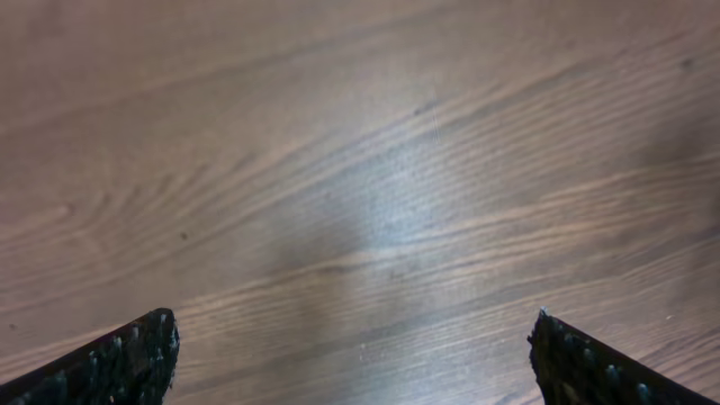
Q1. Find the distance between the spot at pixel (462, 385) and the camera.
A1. 33 cm

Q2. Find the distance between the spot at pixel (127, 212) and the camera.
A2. 35 cm

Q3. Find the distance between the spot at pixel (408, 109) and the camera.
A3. 36 cm

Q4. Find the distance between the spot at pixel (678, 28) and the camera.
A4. 37 cm

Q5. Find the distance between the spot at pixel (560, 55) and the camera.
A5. 37 cm

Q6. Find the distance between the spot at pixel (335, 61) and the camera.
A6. 36 cm

